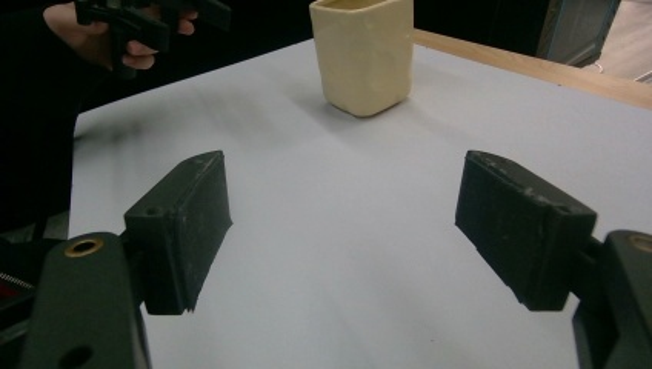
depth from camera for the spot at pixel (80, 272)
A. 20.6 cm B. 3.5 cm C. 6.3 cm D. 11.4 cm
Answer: C
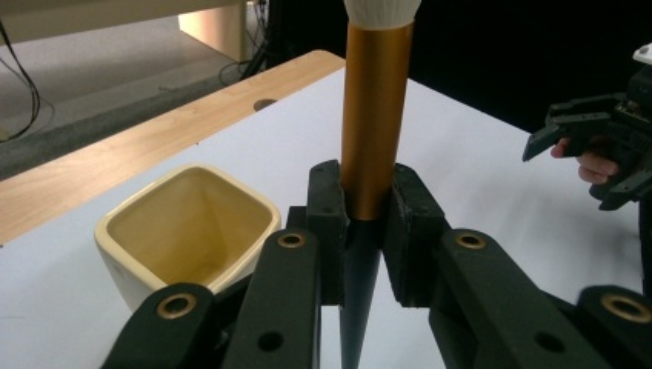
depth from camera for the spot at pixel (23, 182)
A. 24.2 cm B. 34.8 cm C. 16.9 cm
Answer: B
